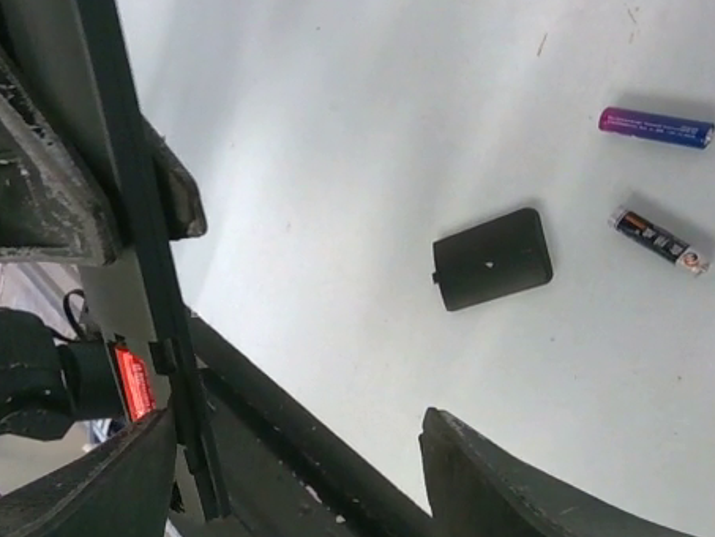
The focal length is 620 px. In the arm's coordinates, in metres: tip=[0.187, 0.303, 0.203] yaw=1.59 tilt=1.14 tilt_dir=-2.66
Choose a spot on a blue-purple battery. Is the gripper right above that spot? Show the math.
Blue-purple battery: pixel (657, 125)
Spot straight below the gripper: (584, 405)
Gap right in the image ≈ 0.040 m
Gap up in the image ≈ 0.114 m
Image right, in the arm's axes = (cos(yaw), sin(yaw)) = (cos(1.59), sin(1.59)) = (-0.019, 1.000)
Image up, in the arm's axes = (-sin(yaw), cos(yaw)) = (-1.000, -0.019)
Move = gap right · image right + gap up · image up = 0.040 · (-0.019, 1.000) + 0.114 · (-1.000, -0.019) = (-0.115, 0.038) m
New position = tip + move = (0.187, 0.303) + (-0.115, 0.038) = (0.072, 0.341) m
Distance to move = √((-0.115)² + 0.038²) = 0.121 m
Lined up (within 0.02 m)? 0.121 ≥ 0.02, so no
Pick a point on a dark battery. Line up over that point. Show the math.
Dark battery: pixel (658, 239)
Spot straight below the gripper: (584, 405)
Gap right in the image ≈ 0.037 m
Gap up in the image ≈ 0.068 m
Image right, in the arm's axes = (cos(yaw), sin(yaw)) = (cos(1.59), sin(1.59)) = (-0.019, 1.000)
Image up, in the arm's axes = (-sin(yaw), cos(yaw)) = (-1.000, -0.019)
Move = gap right · image right + gap up · image up = 0.037 · (-0.019, 1.000) + 0.068 · (-1.000, -0.019) = (-0.069, 0.036) m
New position = tip + move = (0.187, 0.303) + (-0.069, 0.036) = (0.118, 0.339) m
Distance to move = √((-0.069)² + 0.036²) = 0.078 m
Lined up to begin with (within 0.02 m)? 0.078 ≥ 0.02, so no
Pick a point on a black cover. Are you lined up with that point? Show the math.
Black cover: pixel (493, 258)
Spot straight below the gripper: (584, 405)
Gap right in the image ≈ -0.036 m
Gap up in the image ≈ 0.071 m
Image right, in the arm's axes = (cos(yaw), sin(yaw)) = (cos(1.59), sin(1.59)) = (-0.019, 1.000)
Image up, in the arm's axes = (-sin(yaw), cos(yaw)) = (-1.000, -0.019)
Move = gap right · image right + gap up · image up = -0.036 · (-0.019, 1.000) + 0.071 · (-1.000, -0.019) = (-0.070, -0.037) m
New position = tip + move = (0.187, 0.303) + (-0.070, -0.037) = (0.117, 0.266) m
Distance to move = √((-0.070)² + (-0.037)²) = 0.079 m
Lined up (within 0.02 m)? 0.079 ≥ 0.02, so no
